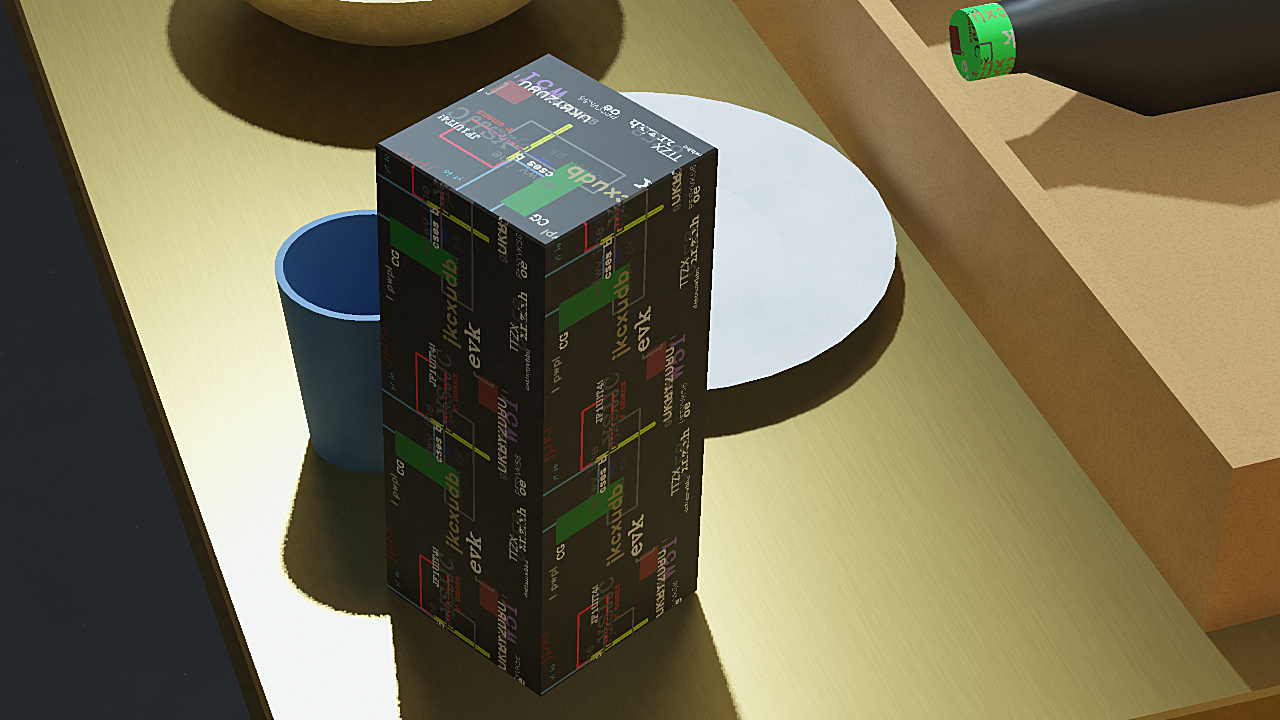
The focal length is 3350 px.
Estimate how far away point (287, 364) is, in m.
1.279
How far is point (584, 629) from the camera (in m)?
1.139
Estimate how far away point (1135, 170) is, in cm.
139.0
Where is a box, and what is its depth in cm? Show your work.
Position in the image: (544, 366)
Opposite edges: (521, 682), (551, 55)
Apparent size = √((551 − 521)² + (682 − 55)²) = 628 px
Real size ≈ 21.4 cm
Depth = focal length × real size ÷ apparent size = 3350 × 21.4 ÷ 628 = 114.2 cm
